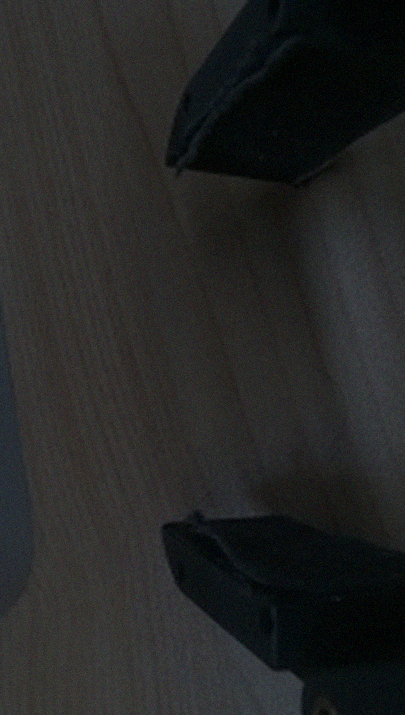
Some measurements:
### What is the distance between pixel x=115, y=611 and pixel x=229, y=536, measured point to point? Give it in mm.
about 52 millimeters

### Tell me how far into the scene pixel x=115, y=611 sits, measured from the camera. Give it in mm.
about 121 millimeters

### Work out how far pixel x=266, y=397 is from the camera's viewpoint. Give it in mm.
about 110 millimeters

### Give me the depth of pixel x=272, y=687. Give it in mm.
about 105 millimeters

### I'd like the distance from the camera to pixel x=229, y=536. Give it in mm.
about 82 millimeters

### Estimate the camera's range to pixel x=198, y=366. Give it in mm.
about 117 millimeters

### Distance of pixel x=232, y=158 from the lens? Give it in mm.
about 89 millimeters

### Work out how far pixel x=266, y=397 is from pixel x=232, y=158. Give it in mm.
about 41 millimeters

